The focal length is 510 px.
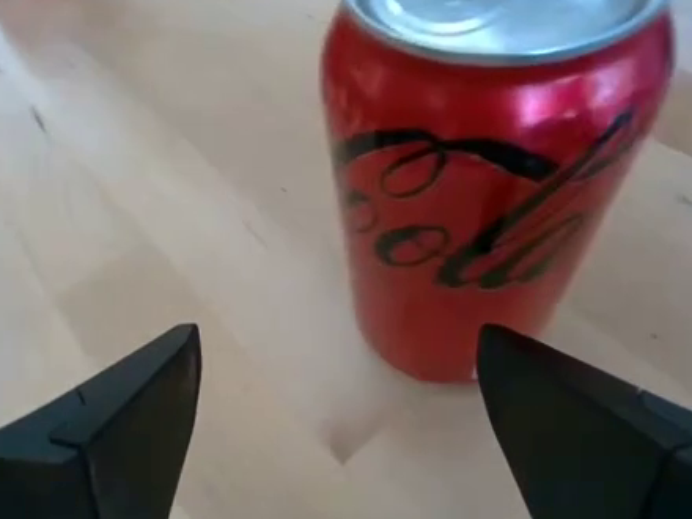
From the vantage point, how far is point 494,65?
0.093 m

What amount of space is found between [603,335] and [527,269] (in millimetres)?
73

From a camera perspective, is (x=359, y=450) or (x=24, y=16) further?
(x=24, y=16)

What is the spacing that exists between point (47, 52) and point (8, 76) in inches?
1.28

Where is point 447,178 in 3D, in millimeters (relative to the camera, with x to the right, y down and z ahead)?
(21, -17, 107)

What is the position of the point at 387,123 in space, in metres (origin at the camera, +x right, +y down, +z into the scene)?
(0.008, -0.027, 0.104)

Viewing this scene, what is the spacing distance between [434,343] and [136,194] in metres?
0.176

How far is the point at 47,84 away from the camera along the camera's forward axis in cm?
32.9

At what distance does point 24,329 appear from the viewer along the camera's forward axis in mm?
214

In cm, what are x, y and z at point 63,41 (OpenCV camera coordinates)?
(-20.9, -16.2, 36.0)

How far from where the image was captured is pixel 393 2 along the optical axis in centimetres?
10.1

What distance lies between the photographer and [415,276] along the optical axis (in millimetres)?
135

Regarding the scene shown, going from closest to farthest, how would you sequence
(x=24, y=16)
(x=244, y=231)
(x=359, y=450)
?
(x=359, y=450) → (x=244, y=231) → (x=24, y=16)

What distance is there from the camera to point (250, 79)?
300 mm

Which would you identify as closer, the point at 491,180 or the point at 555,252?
the point at 491,180

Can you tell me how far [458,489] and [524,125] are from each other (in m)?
0.116

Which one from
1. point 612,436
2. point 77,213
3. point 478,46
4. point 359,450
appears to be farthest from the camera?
point 77,213

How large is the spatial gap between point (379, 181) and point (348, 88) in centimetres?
2.1

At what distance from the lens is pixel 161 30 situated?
347 millimetres

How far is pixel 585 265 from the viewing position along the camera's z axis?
7.98 inches

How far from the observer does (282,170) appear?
25.2 centimetres

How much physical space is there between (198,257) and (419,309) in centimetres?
11.9

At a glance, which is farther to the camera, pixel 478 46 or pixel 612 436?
pixel 478 46
